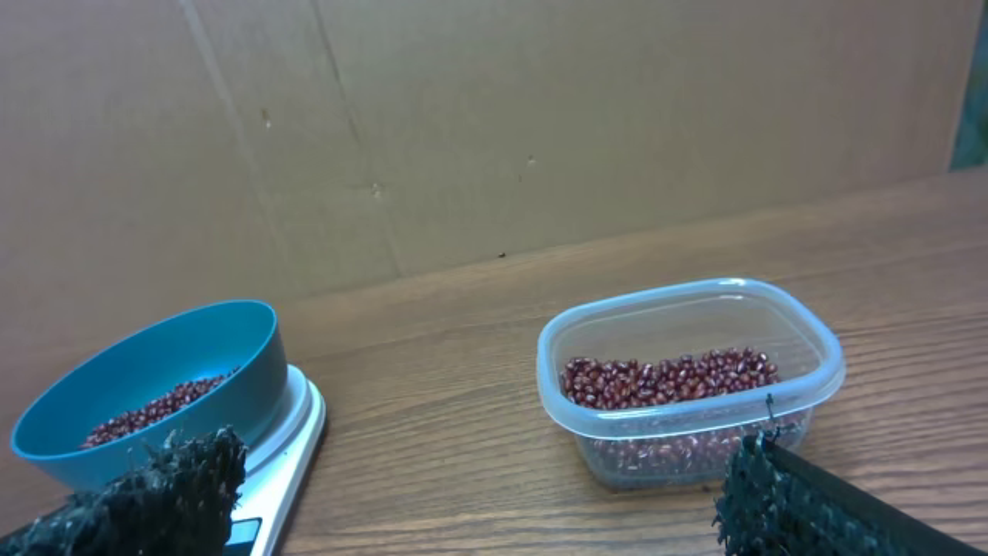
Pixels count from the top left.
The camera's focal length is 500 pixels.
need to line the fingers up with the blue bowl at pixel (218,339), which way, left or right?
left
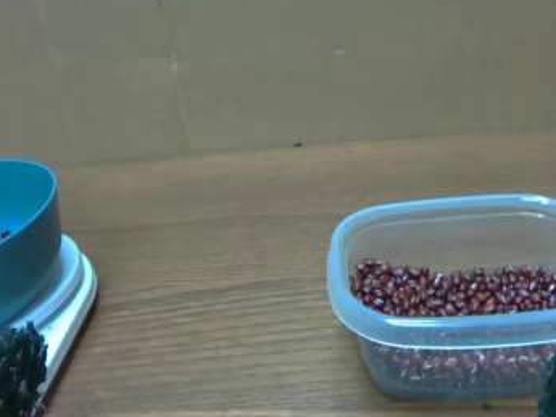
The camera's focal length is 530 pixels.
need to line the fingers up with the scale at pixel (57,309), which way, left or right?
left
